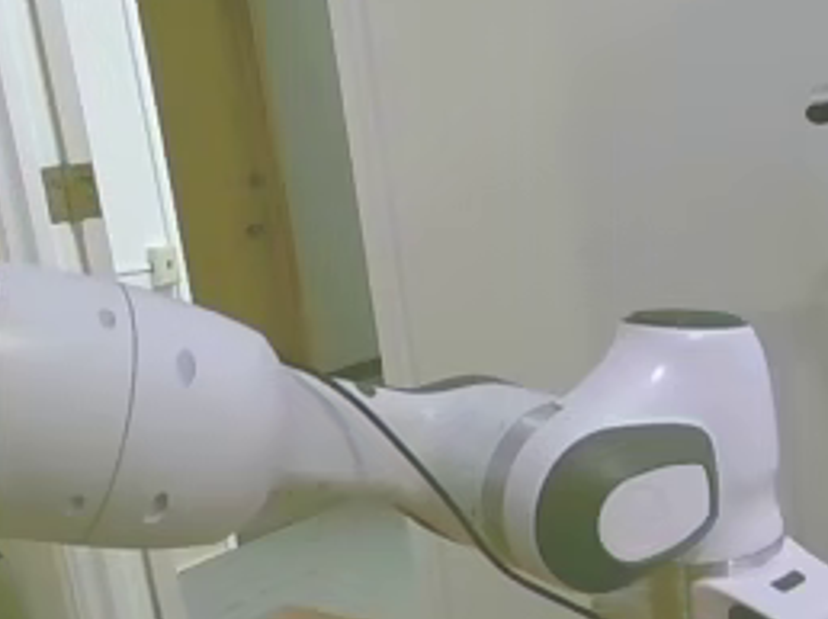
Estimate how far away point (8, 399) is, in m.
0.45
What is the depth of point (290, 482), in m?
0.64
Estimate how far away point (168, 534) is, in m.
0.50
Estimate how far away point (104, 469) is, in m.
0.47
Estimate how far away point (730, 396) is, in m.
0.65
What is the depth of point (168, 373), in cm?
47.6
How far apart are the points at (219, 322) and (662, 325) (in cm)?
24.8
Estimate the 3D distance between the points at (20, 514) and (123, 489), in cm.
3.9
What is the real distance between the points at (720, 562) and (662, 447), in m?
0.10
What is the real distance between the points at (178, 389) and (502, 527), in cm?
21.4
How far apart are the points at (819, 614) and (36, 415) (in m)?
0.41
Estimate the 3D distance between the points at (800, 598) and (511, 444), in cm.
17.7
